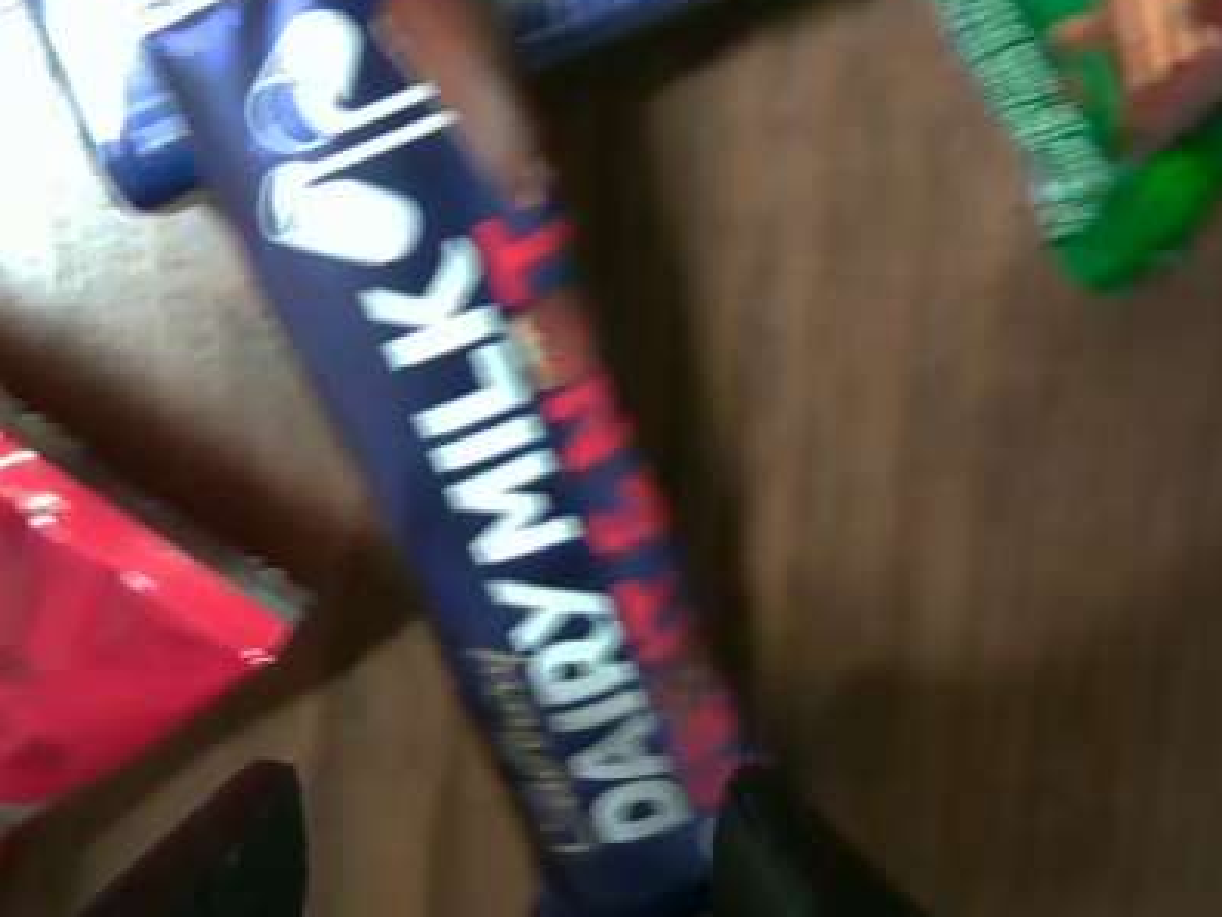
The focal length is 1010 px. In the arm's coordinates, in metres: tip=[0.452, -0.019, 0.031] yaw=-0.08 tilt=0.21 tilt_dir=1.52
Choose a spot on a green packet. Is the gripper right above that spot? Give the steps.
Green packet: at (1146, 23)
Where the gripper would land: (491, 734)
Gap right in the picture ≈ 0.062 m
Gap up in the picture ≈ 0.074 m
Picture right, in the arm's axes = (cos(yaw), sin(yaw)) = (cos(-0.08), sin(-0.08)) = (0.997, -0.080)
Picture up, in the arm's axes = (-sin(yaw), cos(yaw)) = (0.080, 0.997)
Move = gap right × picture right + gap up × picture up = 0.062 × (0.997, -0.080) + 0.074 × (0.080, 0.997) = (0.068, 0.069) m
Target = tip + move = (0.452, -0.019) + (0.068, 0.069) = (0.520, 0.050) m
Distance to move = √(0.068² + 0.069²) = 0.097 m
Lined up (within 0.02 m)? 0.097 ≥ 0.02, so no
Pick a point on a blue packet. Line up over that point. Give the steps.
Blue packet: at (328, 38)
Where the gripper would land: (491, 734)
Gap right in the picture ≈ -0.014 m
Gap up in the picture ≈ 0.069 m
Picture right, in the arm's axes = (cos(yaw), sin(yaw)) = (cos(-0.08), sin(-0.08)) = (0.997, -0.080)
Picture up, in the arm's axes = (-sin(yaw), cos(yaw)) = (0.080, 0.997)
Move = gap right × picture right + gap up × picture up = -0.014 × (0.997, -0.080) + 0.069 × (0.080, 0.997) = (-0.008, 0.070) m
Target = tip + move = (0.452, -0.019) + (-0.008, 0.070) = (0.444, 0.051) m
Distance to move = √((-0.008)² + 0.070²) = 0.070 m
Lined up before the move (within 0.02 m)? 0.070 ≥ 0.02, so no
